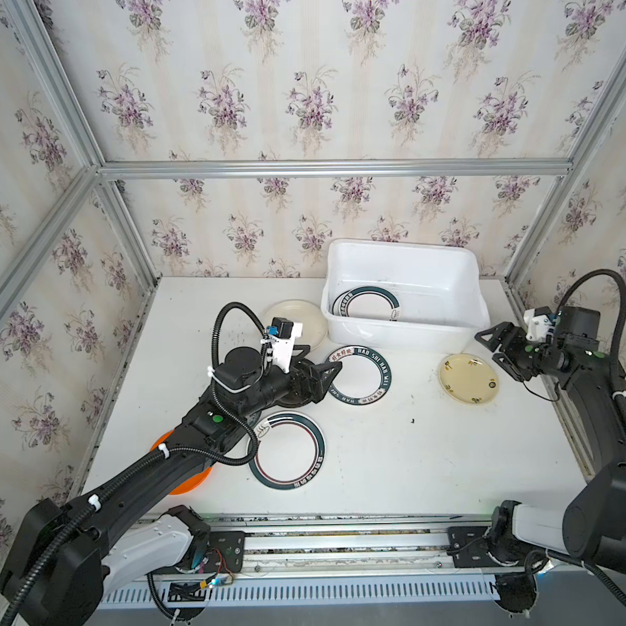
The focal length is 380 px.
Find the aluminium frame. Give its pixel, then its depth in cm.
(566, 168), 98.8 cm
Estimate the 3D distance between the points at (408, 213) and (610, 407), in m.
0.770
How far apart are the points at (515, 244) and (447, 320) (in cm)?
34.8
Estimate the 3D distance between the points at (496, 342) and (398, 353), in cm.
33.5
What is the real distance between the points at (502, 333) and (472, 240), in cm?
54.0
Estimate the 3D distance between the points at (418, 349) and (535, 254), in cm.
50.8
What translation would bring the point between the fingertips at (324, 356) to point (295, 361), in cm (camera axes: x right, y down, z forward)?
-5.9, 1.3, 2.1
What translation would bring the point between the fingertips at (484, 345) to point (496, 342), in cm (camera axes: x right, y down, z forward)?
-1.3, -1.2, -8.6
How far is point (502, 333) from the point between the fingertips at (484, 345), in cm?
9.6
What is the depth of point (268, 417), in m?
0.907
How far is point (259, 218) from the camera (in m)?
1.134
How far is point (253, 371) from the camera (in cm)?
56.9
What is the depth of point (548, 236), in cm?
112.7
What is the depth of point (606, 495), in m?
0.412
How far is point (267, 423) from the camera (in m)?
0.903
